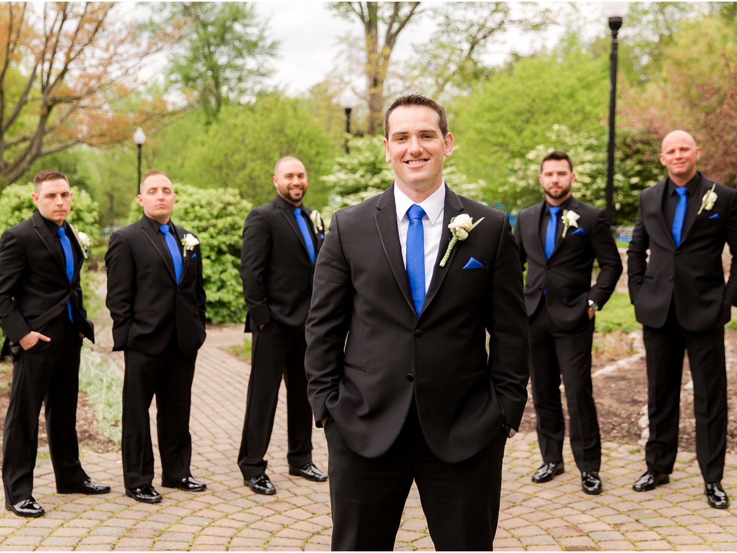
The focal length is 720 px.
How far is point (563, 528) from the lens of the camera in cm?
475

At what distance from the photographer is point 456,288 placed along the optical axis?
287cm

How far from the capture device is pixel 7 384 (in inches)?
340

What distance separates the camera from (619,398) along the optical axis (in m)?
7.95

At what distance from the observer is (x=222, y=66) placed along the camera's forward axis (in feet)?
123

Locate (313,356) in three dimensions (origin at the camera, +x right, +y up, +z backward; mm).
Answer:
(-229, -333, -2997)

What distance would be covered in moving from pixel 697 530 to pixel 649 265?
6.66 ft

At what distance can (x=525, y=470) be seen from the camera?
6005mm

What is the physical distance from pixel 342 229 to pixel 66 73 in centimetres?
2162

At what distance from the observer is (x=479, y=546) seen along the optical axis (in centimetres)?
285

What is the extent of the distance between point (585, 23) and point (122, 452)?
29.3 meters

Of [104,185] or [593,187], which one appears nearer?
[593,187]

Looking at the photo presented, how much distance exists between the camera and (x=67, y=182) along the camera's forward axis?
544cm

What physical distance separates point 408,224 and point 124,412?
332cm

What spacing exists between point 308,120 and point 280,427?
16.5 m

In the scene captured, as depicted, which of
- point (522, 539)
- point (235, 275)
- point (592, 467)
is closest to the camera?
point (522, 539)

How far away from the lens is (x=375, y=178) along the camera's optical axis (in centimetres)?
1550

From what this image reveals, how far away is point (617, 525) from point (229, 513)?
8.59ft

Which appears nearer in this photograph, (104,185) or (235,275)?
(235,275)

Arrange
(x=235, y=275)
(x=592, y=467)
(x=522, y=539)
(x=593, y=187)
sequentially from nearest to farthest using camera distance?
(x=522, y=539) → (x=592, y=467) → (x=235, y=275) → (x=593, y=187)

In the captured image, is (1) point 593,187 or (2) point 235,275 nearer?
(2) point 235,275

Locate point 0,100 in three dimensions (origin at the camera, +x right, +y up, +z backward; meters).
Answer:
(-11.53, 5.52, -22.68)

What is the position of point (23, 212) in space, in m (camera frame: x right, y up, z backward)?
(-5.11, 0.94, -10.73)
